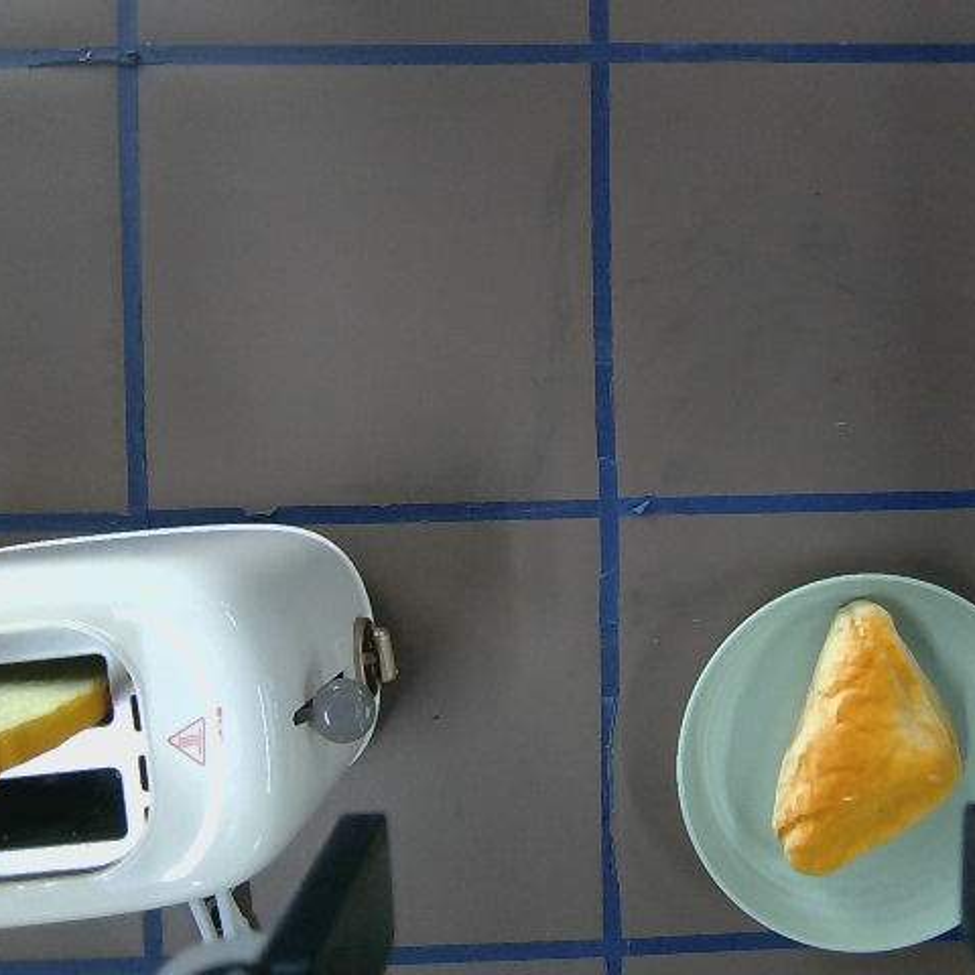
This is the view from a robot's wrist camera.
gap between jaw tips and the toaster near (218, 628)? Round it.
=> About 0.23 meters from the toaster near (218, 628).
